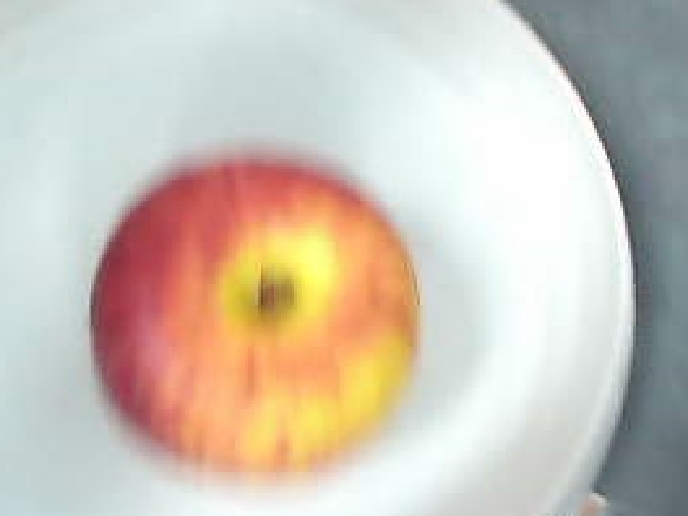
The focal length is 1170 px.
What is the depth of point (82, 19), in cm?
31.1
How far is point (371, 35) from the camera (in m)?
0.29
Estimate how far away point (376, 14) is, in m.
0.29
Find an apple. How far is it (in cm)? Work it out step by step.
Position in the image: (251, 285)
Opposite edges: (91, 304), (416, 325)
Size in the image = √((416 - 91)² + (325 - 304)²) = 326 px
Actual size ≈ 6.3 cm
Depth = focal length · actual size / size in the image = 1170 · 6.3 / 326 = 22.6 cm
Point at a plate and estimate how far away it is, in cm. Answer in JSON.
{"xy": [126, 32], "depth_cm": 31.2}
